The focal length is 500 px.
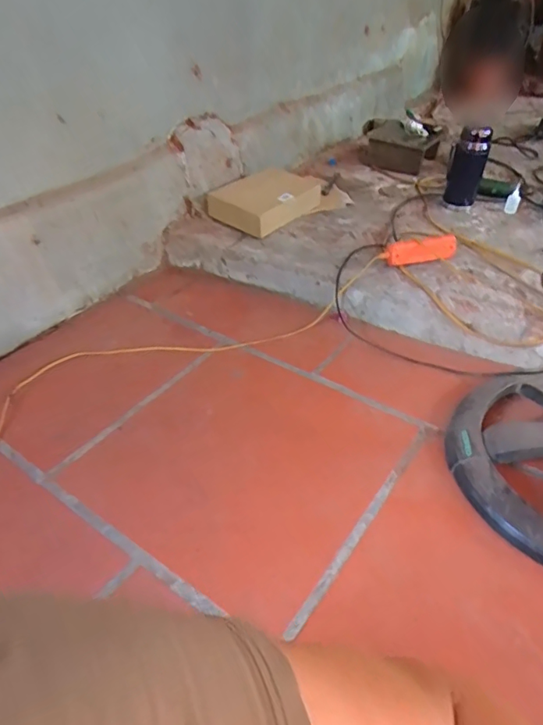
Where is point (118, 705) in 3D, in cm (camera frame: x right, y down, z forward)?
(-4.1, 9.1, 13.4)

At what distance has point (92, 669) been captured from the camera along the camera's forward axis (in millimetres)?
137

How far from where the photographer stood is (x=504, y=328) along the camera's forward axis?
1.142 meters

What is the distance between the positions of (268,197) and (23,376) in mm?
811

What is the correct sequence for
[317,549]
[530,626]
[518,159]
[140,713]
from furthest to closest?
[518,159], [317,549], [530,626], [140,713]

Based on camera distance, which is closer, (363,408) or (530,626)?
(530,626)

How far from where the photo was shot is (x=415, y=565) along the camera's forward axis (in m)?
0.783

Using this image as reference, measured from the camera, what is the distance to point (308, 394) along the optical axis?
3.525 feet

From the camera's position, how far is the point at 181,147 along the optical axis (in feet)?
4.935

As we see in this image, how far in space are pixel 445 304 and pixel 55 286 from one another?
3.153 ft

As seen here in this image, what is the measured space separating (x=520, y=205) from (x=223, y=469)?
134.2cm

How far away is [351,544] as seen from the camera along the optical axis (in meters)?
0.802

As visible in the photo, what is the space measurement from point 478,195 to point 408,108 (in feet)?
3.575

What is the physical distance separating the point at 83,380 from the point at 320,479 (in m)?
0.568

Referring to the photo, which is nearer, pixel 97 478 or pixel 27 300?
pixel 97 478

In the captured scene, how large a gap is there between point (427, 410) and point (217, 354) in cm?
49.3

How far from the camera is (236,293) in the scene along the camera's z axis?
1.400m

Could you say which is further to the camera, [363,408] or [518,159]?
[518,159]

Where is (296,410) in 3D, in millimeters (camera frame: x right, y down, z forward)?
(51, 99, 1037)

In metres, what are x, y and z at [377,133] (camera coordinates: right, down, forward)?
(0.408, -0.880, 1.940)

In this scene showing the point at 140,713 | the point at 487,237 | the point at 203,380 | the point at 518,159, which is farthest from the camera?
the point at 518,159

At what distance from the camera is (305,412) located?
3.371ft

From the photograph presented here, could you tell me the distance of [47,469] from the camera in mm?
958
